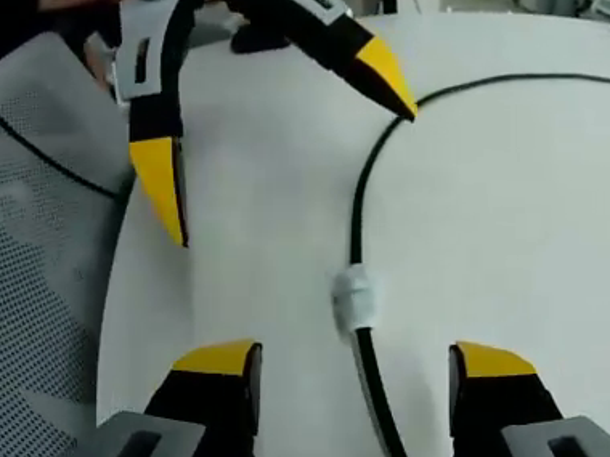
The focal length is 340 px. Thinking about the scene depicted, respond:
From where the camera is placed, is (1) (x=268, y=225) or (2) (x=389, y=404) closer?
(2) (x=389, y=404)

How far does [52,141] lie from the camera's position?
8.48 inches

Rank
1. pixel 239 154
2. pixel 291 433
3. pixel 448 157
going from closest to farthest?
pixel 291 433 → pixel 448 157 → pixel 239 154

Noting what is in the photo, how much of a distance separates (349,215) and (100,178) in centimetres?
21.1

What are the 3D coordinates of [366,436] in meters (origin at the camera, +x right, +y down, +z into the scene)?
(0.024, 0.093, 0.127)

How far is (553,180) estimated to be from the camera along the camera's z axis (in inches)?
7.94

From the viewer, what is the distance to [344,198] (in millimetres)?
223

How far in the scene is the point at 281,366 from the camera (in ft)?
0.511

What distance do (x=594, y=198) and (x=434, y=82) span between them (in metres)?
0.203

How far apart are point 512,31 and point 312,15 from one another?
0.478 metres

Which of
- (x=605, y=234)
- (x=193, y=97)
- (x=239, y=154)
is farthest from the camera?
(x=193, y=97)

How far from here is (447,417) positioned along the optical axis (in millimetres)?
125

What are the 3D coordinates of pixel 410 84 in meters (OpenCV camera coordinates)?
(0.107, -0.147, 0.314)

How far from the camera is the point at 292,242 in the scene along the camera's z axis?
205mm

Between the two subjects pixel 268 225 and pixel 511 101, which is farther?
pixel 511 101

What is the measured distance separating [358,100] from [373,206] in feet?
0.457

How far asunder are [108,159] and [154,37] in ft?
0.553

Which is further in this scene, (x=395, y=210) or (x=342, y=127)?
(x=342, y=127)

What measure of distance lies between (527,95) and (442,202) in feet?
0.652

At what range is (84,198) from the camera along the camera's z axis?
0.760ft

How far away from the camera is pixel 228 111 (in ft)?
1.059

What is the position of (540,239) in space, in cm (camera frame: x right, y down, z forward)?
(14.3, 1.2, 17.3)

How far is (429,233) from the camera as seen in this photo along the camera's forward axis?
0.634 ft
